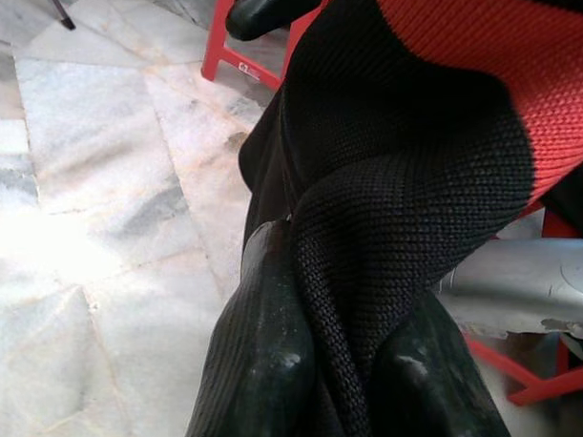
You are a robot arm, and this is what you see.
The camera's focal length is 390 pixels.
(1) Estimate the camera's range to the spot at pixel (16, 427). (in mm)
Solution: About 696 mm from the camera.
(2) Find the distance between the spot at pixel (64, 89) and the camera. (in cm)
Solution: I'd say 105.6 cm.
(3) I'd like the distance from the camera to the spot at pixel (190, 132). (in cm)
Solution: 109.2 cm or so.
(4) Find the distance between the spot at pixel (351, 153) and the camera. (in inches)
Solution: I'd say 3.0 in.
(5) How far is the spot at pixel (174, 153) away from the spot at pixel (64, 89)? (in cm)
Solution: I get 35.7 cm.
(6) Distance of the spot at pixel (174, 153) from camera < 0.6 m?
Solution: Nope
